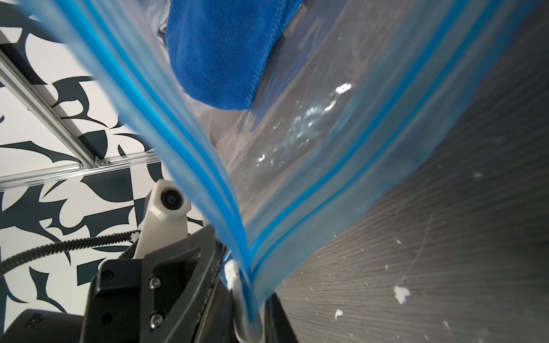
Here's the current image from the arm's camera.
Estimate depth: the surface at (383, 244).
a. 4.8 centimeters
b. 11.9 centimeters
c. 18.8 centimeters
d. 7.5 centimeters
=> b. 11.9 centimeters
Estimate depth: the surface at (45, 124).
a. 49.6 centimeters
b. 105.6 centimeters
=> a. 49.6 centimeters
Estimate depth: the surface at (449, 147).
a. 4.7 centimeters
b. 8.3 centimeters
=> b. 8.3 centimeters
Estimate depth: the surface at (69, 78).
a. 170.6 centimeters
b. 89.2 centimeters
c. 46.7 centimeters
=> c. 46.7 centimeters
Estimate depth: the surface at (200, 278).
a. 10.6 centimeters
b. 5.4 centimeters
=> a. 10.6 centimeters
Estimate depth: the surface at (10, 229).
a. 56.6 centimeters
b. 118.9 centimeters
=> a. 56.6 centimeters
